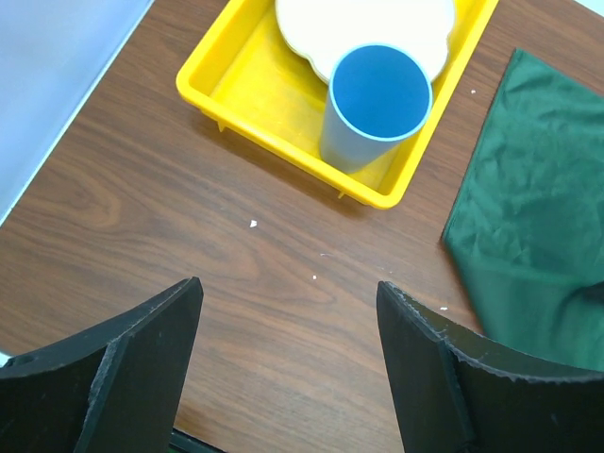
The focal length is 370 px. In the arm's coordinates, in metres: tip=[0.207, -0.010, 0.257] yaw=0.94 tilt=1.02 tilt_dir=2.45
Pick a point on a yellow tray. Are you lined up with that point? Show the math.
Yellow tray: pixel (264, 104)
Going straight down, the gripper lands at: (270, 293)
Offset right in the picture ≈ -0.012 m
Offset up in the picture ≈ 0.214 m
Picture right, in the arm's axes = (cos(yaw), sin(yaw)) = (cos(0.94), sin(0.94)) = (0.590, 0.808)
Picture up, in the arm's axes = (-sin(yaw), cos(yaw)) = (-0.808, 0.590)
Move = offset right * picture right + offset up * picture up = -0.012 * (0.590, 0.808) + 0.214 * (-0.808, 0.590) = (-0.180, 0.117) m
Target = tip + move = (0.207, -0.010) + (-0.180, 0.117) = (0.027, 0.107) m
Distance to move = sqrt((-0.180)^2 + 0.117^2) = 0.215 m
Lined up (within 0.02 m)? 0.215 >= 0.02, so no
